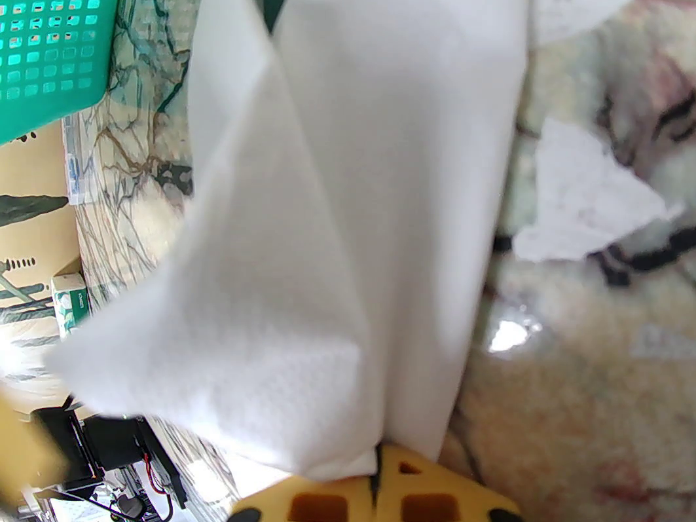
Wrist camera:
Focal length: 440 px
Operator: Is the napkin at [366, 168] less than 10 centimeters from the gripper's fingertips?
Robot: Yes
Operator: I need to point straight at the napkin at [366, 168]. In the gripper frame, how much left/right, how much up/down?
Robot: 0.4 centimeters to the left, then 5.9 centimeters up
